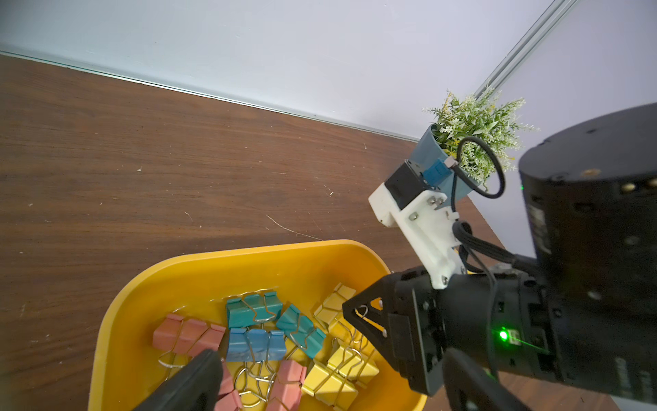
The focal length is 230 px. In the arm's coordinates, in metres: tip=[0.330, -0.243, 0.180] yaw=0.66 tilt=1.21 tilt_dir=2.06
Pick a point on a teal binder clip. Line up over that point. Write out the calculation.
Teal binder clip: pixel (306, 336)
Going straight down, the gripper lands at: (252, 396)
Gap right in the image ≈ 0.042 m
Gap up in the image ≈ 0.049 m
Image right, in the arm's axes = (cos(yaw), sin(yaw)) = (cos(0.66), sin(0.66)) = (0.790, 0.613)
Image up, in the arm's axes = (-sin(yaw), cos(yaw)) = (-0.613, 0.790)
Move = gap right × image right + gap up × image up = 0.042 × (0.790, 0.613) + 0.049 × (-0.613, 0.790) = (0.003, 0.064) m
Target = tip + move = (0.330, -0.243) + (0.003, 0.064) = (0.333, -0.179) m
Length of the move = √(0.003² + 0.064²) = 0.064 m
Lined up before the move (within 0.02 m)? 0.064 ≥ 0.02, so no
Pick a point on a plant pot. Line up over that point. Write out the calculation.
Plant pot: pixel (427, 153)
Going straight down, the gripper lands at: (252, 396)
Gap right in the image ≈ 0.208 m
Gap up in the image ≈ 0.321 m
Image right, in the arm's axes = (cos(yaw), sin(yaw)) = (cos(0.66), sin(0.66)) = (0.790, 0.613)
Image up, in the arm's axes = (-sin(yaw), cos(yaw)) = (-0.613, 0.790)
Move = gap right × image right + gap up × image up = 0.208 × (0.790, 0.613) + 0.321 × (-0.613, 0.790) = (-0.032, 0.381) m
Target = tip + move = (0.330, -0.243) + (-0.032, 0.381) = (0.298, 0.138) m
Length of the move = √((-0.032)² + 0.381²) = 0.382 m
Lined up before the move (within 0.02 m)? 0.382 ≥ 0.02, so no
